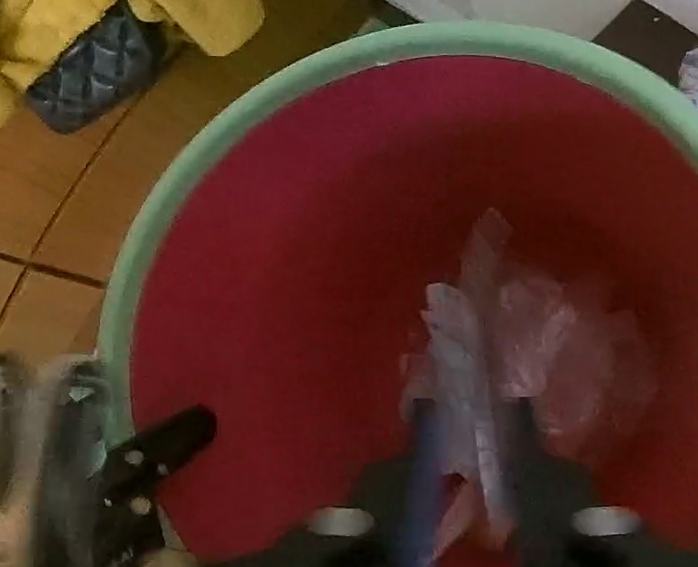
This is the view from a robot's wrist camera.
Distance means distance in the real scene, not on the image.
What's the spatial distance between the point at 17,235 and the point at 409,230? Answer in a sentence. They're about 81.4 centimeters apart.
I'd like the distance from the camera to the point at 288,369. Tell me briefly. About 27.0 centimeters.
Find out if the point at 594,90 is farther than 10 centimeters from the camera Yes
